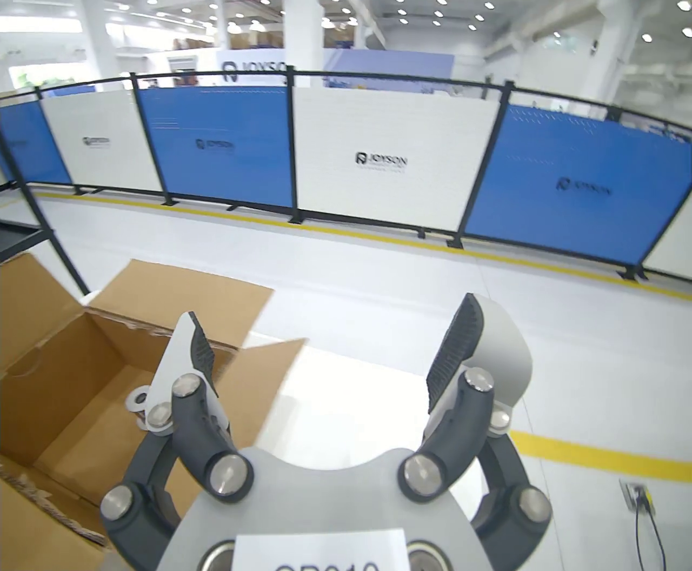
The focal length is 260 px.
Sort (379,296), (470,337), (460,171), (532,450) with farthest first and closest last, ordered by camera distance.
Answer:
(460,171) > (379,296) > (532,450) > (470,337)

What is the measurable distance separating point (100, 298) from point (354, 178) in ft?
7.17

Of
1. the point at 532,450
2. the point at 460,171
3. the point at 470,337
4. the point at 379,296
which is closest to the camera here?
the point at 470,337

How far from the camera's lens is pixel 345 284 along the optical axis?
69.36 inches

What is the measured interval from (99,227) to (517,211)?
3.63m

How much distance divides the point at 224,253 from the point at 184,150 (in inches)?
50.79

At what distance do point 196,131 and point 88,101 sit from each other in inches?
44.12

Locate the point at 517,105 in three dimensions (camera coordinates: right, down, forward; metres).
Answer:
(1.247, -1.237, 1.787)

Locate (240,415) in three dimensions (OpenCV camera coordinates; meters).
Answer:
(-0.104, 0.139, 0.260)

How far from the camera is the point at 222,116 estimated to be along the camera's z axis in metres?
2.23

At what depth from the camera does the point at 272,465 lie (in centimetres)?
6.0

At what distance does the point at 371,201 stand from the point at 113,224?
236.9 cm

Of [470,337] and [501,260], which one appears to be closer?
[470,337]

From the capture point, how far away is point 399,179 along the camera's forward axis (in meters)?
2.26

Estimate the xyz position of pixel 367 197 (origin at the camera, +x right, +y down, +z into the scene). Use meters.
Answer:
(0.222, -0.733, 2.409)

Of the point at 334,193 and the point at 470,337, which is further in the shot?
the point at 334,193

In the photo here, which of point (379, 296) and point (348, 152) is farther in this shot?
point (348, 152)

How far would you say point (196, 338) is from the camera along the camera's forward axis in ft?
0.32

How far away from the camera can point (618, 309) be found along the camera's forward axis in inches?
64.51

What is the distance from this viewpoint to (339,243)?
2.20m

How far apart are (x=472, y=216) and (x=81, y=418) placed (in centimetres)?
255.7

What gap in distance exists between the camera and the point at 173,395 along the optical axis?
7.5 cm

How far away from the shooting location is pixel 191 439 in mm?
64
